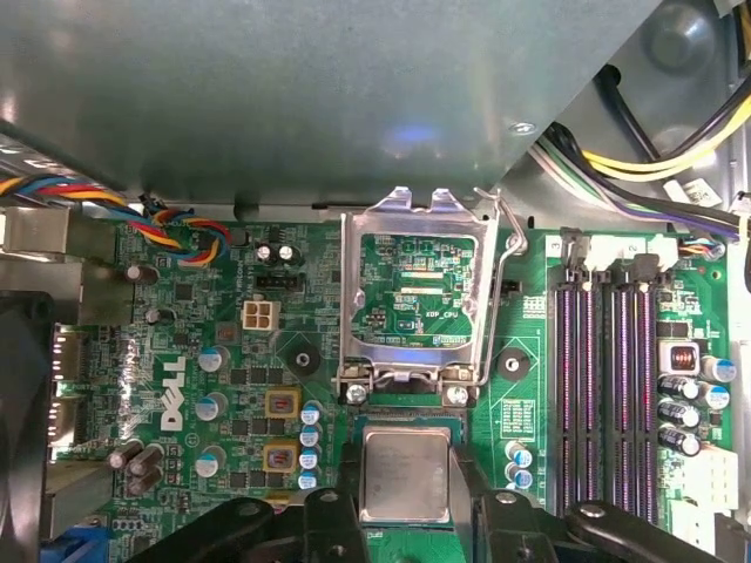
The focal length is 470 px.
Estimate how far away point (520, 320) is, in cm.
16.7
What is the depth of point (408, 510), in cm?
15.8
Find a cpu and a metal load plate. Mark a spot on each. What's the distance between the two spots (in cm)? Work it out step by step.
Cpu: at (405, 473), depth ≈ 15.8 cm
Metal load plate: at (420, 287), depth ≈ 16.8 cm
Gap in the image plane ≈ 6.4 cm
Depth gap = 16.8 - 15.8 = 1.0 cm
Straight-line distance = √(gap in the image plane² + depth gap²) = √(6.4² + 1.0²) = 6.5 cm
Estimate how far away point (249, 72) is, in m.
0.081
